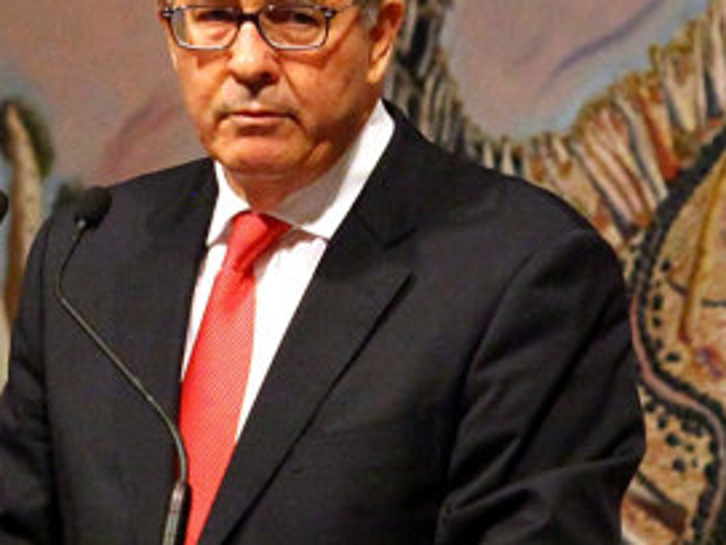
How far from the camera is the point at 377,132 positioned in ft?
20.3

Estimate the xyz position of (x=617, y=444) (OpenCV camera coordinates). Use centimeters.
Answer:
(29, 20, 566)

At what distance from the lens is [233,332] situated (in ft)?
19.6

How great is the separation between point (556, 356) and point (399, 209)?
0.46 meters

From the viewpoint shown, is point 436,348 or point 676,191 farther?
point 676,191

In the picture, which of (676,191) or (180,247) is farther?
(676,191)

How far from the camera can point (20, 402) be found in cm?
623

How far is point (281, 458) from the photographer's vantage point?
18.5 ft

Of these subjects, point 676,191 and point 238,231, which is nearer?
point 238,231

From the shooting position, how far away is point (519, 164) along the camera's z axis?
27.8 ft

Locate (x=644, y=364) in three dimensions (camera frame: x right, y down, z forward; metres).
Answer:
(0.47, 0.15, 8.23)

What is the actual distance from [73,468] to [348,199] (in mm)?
485

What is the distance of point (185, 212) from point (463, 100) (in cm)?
230

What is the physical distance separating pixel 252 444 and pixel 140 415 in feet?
0.89

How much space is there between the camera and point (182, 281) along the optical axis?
6.09 m

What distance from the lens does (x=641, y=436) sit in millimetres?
5729

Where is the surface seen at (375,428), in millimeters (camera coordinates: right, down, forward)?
(14, 178, 5635)

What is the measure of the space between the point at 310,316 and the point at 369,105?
0.39 meters

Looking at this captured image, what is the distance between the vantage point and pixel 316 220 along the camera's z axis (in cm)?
608

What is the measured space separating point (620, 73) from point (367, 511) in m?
2.84

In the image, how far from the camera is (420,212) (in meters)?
6.03
